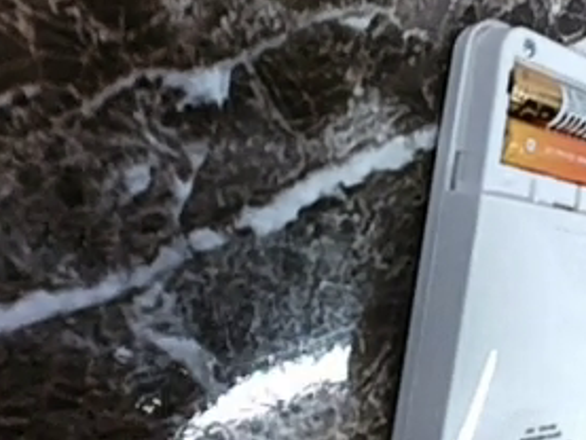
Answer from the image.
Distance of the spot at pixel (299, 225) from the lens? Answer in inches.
5 in

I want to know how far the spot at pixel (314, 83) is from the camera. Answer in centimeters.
13 cm

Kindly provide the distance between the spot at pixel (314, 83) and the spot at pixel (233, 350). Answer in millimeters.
49 mm

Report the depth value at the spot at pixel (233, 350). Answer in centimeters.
12 cm

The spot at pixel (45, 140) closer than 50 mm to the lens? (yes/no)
no

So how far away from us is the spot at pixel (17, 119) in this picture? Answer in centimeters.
10 cm

